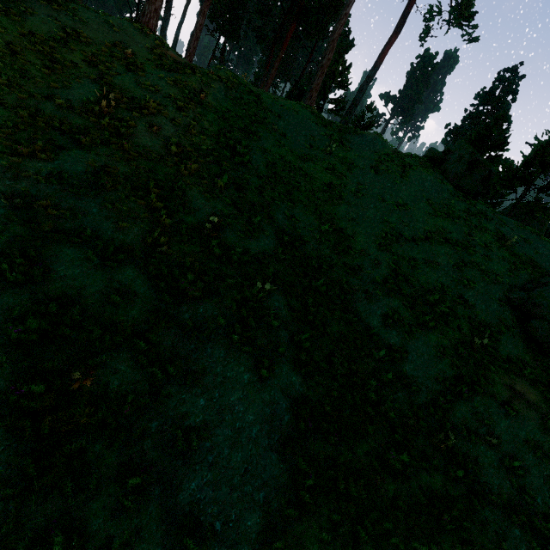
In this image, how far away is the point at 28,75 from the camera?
33.3 feet

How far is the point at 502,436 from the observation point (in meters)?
8.67

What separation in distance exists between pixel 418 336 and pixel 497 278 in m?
5.69

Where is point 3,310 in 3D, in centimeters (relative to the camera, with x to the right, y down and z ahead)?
(-530, 70, 538)

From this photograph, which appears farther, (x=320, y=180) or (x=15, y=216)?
(x=320, y=180)

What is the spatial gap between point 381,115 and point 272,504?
88.8 meters

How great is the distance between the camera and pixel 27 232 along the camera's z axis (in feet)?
21.9

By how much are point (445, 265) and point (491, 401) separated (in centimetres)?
606

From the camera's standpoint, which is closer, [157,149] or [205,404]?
[205,404]

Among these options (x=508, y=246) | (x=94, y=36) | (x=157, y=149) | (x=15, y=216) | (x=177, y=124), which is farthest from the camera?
(x=508, y=246)

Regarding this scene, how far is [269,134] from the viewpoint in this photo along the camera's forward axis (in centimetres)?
1498

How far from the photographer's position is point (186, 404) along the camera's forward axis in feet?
18.9

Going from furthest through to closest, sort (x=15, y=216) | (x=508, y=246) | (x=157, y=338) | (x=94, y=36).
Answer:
1. (x=508, y=246)
2. (x=94, y=36)
3. (x=15, y=216)
4. (x=157, y=338)

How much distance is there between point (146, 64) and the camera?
13.3 meters

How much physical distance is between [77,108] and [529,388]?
1910cm

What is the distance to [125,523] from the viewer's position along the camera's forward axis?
15.2ft

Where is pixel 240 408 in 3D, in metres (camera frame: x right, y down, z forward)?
(-0.76, 2.92, 6.02)

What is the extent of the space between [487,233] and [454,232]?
8.03 feet

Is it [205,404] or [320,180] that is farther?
[320,180]

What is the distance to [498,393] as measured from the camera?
9508mm

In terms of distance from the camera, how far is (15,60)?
10.1m

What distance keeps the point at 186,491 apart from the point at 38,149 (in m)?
9.96

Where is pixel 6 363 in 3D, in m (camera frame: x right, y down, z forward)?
(-4.76, 1.58, 4.88)
